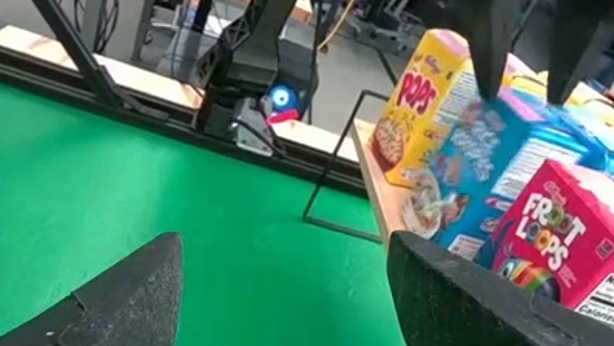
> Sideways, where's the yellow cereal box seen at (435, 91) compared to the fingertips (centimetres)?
Something like 14.3 cm right.
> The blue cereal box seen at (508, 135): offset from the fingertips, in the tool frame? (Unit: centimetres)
Measured from the fingertips in the gripper's own frame, the blue cereal box seen at (508, 135) lies 15.3 cm right, 3.2 cm down and 20.7 cm forward.
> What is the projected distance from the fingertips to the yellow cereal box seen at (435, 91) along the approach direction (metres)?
That'd be 0.315 m.
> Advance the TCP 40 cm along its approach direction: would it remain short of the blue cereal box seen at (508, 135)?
no
